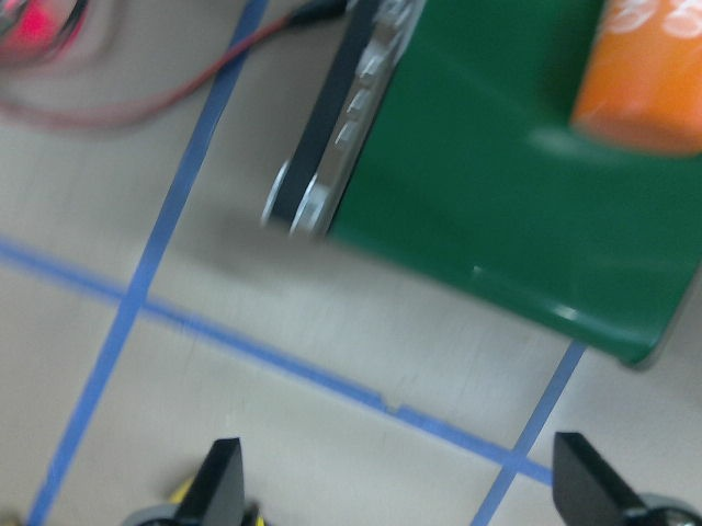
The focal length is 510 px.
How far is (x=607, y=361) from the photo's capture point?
0.287 meters

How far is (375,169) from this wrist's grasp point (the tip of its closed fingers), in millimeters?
117

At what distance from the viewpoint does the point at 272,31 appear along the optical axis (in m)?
0.252

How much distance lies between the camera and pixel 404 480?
0.959 ft

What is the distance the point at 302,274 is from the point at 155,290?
0.078 metres

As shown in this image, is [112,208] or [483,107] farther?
[112,208]

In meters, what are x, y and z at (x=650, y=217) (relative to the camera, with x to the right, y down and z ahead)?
(0.126, -0.020, 0.215)

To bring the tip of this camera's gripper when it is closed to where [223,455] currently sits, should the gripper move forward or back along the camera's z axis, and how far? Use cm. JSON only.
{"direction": "back", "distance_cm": 2.7}

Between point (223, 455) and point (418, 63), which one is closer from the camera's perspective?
point (223, 455)

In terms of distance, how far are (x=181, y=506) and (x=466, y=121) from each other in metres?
0.169

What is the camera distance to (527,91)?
0.204 meters

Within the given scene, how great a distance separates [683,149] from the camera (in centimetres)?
19.2

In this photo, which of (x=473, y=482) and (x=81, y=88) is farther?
(x=473, y=482)

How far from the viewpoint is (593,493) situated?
12.0 centimetres

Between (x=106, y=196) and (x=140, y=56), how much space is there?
7.2cm

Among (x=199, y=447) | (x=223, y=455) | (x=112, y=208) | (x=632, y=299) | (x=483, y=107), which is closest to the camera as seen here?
(x=223, y=455)

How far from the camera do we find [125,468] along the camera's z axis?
282 millimetres

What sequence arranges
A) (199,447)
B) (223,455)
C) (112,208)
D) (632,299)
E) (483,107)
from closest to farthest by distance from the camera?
(223,455)
(483,107)
(632,299)
(112,208)
(199,447)

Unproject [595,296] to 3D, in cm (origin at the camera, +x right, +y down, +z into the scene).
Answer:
(11.0, 1.4, 23.3)

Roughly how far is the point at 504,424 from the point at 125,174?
24.6 cm

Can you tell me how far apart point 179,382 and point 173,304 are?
44 mm

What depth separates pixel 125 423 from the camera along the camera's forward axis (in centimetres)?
27.8

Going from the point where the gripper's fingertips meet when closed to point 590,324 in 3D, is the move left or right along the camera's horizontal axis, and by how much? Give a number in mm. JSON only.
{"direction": "right", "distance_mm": 99}

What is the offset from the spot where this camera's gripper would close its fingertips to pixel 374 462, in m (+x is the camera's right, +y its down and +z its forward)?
(-0.001, 0.055, 0.130)

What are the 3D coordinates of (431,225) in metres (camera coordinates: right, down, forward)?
(0.034, -0.018, 0.225)

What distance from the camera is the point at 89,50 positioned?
250 mm

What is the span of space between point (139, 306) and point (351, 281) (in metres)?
0.113
